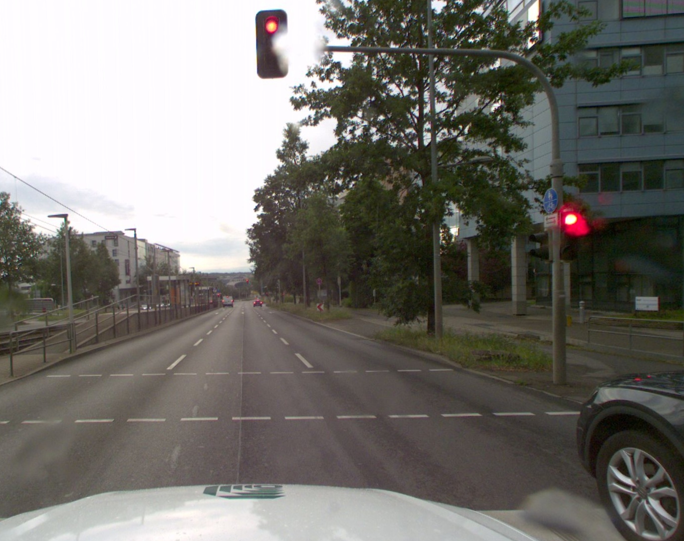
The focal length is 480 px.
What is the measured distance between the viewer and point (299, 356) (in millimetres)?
13111

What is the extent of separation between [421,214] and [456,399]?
34.8ft

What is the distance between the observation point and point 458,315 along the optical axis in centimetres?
3776

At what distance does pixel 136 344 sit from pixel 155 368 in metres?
6.40

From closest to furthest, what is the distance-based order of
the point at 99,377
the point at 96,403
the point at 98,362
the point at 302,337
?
1. the point at 96,403
2. the point at 99,377
3. the point at 98,362
4. the point at 302,337

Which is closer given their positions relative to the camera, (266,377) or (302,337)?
(266,377)

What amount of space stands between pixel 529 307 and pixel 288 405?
40.4 m

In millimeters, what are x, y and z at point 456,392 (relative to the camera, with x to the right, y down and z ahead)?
(1757, 1960, 8309)

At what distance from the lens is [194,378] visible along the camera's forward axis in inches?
369

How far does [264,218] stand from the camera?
44887 millimetres

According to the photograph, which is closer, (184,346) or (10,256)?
(184,346)

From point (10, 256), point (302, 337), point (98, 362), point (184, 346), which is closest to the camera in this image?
point (98, 362)

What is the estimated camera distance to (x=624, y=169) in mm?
33766

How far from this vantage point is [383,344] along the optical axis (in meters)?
16.8

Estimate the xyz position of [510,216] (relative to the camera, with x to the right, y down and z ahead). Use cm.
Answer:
(426, -139, 1430)

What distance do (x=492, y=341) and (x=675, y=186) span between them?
2612cm

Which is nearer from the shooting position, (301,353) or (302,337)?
(301,353)

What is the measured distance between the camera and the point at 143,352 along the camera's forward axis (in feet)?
45.7

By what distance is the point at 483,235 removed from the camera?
16487mm

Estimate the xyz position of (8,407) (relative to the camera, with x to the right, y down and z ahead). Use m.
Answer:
(-5.00, 2.03, 6.30)

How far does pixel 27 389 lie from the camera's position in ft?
25.5

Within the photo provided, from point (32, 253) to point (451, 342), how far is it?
4823 centimetres

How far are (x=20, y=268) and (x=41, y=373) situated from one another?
43.2 metres
